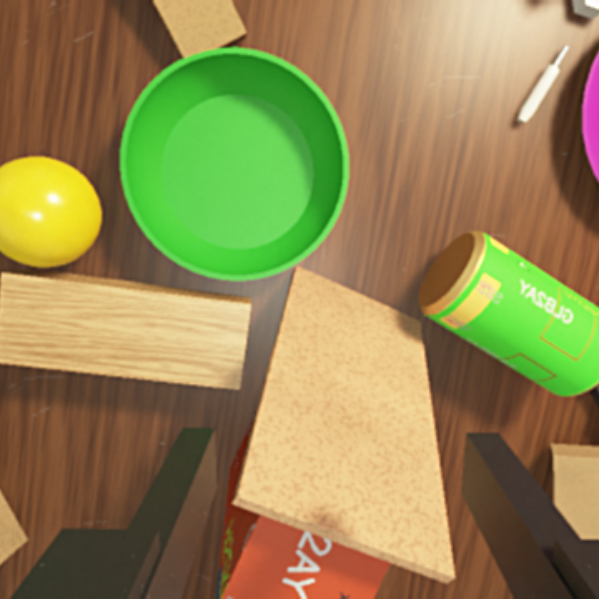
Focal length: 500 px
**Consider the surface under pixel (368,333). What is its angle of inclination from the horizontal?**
about 61°

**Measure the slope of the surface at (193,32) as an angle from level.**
about 9°

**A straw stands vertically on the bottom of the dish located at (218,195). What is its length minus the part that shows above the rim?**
about 2.9 centimeters

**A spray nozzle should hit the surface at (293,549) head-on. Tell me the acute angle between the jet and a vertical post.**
about 0°

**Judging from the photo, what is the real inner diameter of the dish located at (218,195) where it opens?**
about 13.6 centimeters

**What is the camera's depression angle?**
about 81°

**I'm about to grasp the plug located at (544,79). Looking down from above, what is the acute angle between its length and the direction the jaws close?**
about 60°

